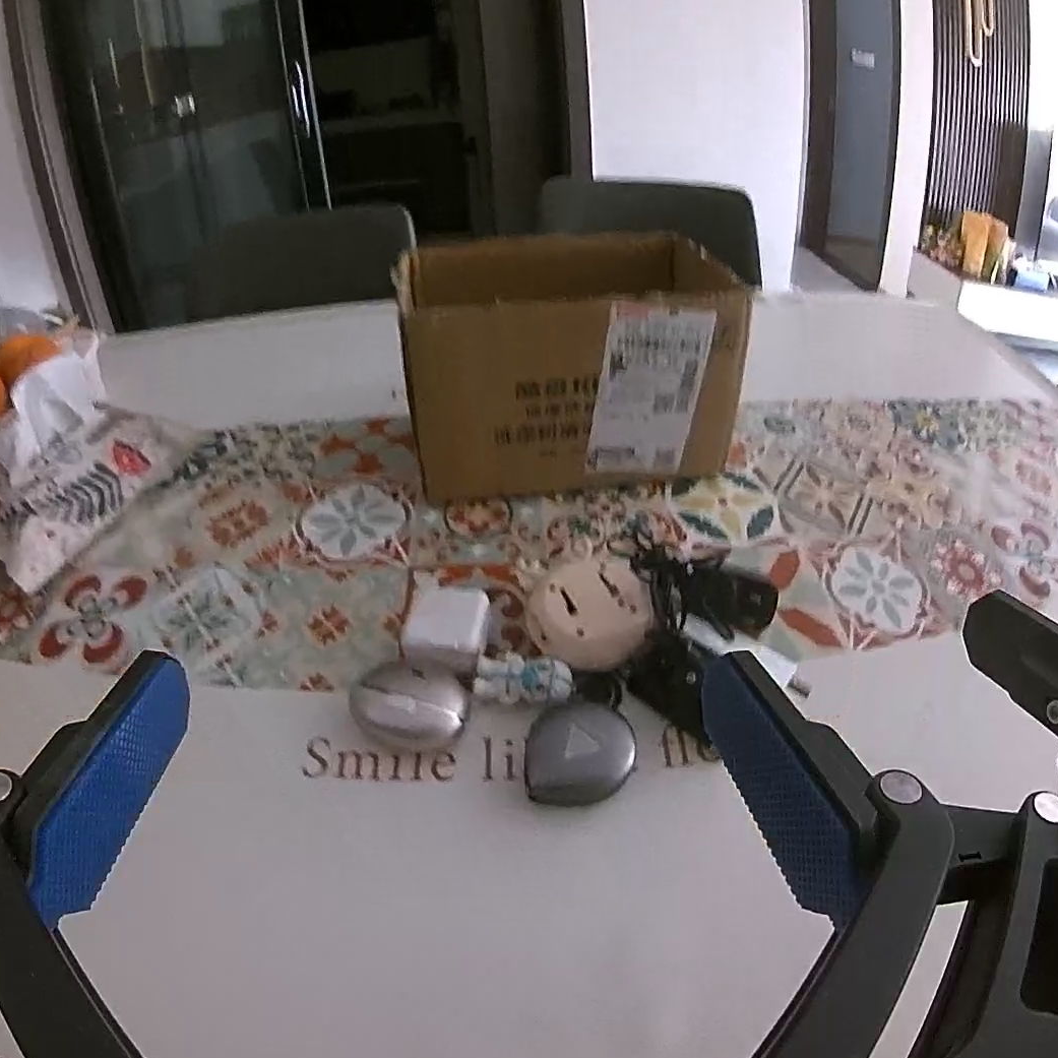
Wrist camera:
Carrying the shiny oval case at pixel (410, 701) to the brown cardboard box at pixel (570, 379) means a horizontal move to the right in the frame.
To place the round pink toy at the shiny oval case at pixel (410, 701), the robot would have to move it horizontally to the left in the image.
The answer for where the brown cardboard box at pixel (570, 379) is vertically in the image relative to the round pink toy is up.
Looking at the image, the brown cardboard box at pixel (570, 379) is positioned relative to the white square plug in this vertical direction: up.
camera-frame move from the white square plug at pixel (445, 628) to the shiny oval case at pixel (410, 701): 1.8 cm to the left, 2.9 cm down and 3.8 cm back
